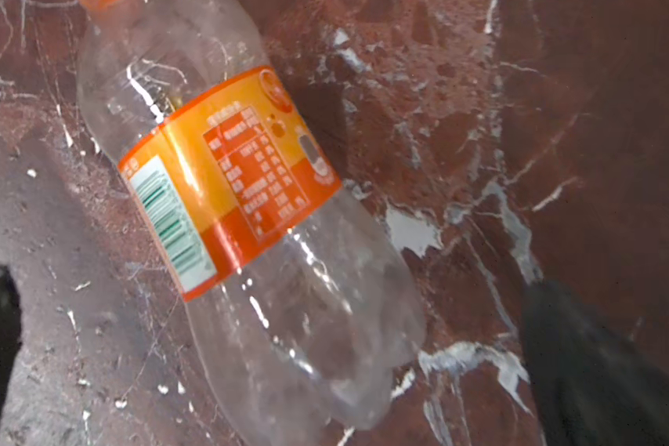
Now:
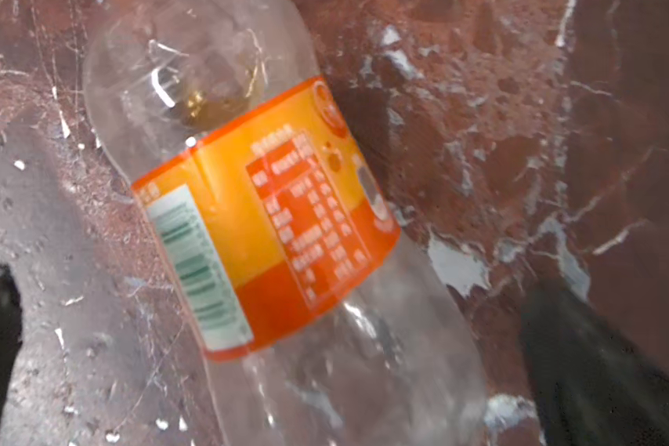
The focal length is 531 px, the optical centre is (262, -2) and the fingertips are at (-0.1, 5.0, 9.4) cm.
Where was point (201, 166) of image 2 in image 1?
[168, 139]
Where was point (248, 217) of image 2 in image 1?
[207, 175]
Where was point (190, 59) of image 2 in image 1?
[164, 64]
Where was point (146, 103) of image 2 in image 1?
[132, 106]
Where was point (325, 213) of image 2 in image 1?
[269, 168]
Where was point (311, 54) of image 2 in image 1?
[263, 52]
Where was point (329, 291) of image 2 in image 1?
[274, 228]
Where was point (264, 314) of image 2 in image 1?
[224, 252]
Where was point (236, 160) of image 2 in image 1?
[195, 131]
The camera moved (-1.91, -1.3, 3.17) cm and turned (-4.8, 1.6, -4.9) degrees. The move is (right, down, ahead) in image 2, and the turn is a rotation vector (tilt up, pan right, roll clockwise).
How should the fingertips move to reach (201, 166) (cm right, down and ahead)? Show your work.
In image 1: (168, 139)
Lens distortion: small
With the camera's turn undone = (168, 139) rotated by (4.8, -1.6, 4.9) degrees = (145, 84)
Parallax in y = 84 - 166 = -82 px
Pixels from centre = 84 - (-2) = 86 px
Depth = (focal length * move down - pixels from centre * move ahead) / parallax = (531 * (-1.3) - 86 * 3.17) / (-82) = (-690.3 - 272.62) / (-82) = -962.92 / (-82) = 11.7 cm
Right of the camera ≈ -1.4 cm
Down from the camera ≈ 3.5 cm
From the fingertips = (right, down, depth) - fingertips = (-1.4, 3.5, 11.7) - (-0.1, 5.0, 9.4) = (-1.3, -1.5, 2.3) cm
Between the fingers? no
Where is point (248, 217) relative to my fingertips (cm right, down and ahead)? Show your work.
In image 1: (207, 175)
Lens distortion: small
With the camera's turn undone = (207, 175) rotated by (4.8, -1.6, 4.9) degrees = (181, 122)
Parallax in y = 122 - 217 = -95 px
Pixels from centre = 122 - (-2) = 124 px
Depth = (focal length * move down - pixels from centre * move ahead) / parallax = (531 * (-1.3) - 124 * 3.17) / (-95) = (-690.3 - 393.08) / (-95) = -1083.38 / (-95) = 11.4 cm
Right of the camera ≈ -0.3 cm
Down from the camera ≈ 4.4 cm
From the fingertips = (right, down, depth) - fingertips = (-0.3, 4.4, 11.4) - (-0.1, 5.0, 9.4) = (-0.2, -0.6, 2.0) cm
Between the fingers? no
